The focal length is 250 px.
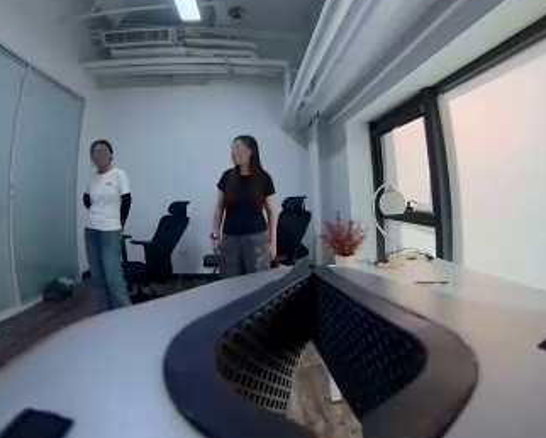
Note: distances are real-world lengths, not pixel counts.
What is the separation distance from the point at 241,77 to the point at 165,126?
1.25 m

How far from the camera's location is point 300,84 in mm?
1805

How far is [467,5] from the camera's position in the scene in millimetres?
636

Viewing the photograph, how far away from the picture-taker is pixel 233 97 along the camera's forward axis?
10.562ft

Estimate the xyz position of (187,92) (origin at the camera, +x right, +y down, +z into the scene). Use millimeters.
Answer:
(-1222, -1652, 3165)

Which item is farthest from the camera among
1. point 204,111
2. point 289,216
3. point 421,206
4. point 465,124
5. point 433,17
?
point 204,111

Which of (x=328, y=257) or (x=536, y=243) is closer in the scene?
(x=536, y=243)

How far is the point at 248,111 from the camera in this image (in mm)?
3257

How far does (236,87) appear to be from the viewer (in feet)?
10.52

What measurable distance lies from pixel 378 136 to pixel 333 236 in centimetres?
153.4

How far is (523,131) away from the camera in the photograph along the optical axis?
0.83 meters

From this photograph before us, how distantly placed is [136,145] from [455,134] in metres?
3.55

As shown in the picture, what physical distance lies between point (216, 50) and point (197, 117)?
3.058ft

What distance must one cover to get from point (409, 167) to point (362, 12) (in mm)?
1318

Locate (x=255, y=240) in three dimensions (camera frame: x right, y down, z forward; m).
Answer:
(-0.126, 0.152, 1.886)

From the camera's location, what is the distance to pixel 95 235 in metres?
2.03

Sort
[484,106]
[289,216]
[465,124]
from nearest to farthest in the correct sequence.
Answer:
1. [484,106]
2. [465,124]
3. [289,216]

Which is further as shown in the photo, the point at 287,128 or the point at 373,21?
the point at 287,128

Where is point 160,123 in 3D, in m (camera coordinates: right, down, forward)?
(-1.545, -1.202, 3.183)

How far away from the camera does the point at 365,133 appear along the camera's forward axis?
2308 mm

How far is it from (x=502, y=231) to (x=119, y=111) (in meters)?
4.20

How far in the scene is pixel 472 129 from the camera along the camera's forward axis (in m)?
1.16

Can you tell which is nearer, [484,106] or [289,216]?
[484,106]
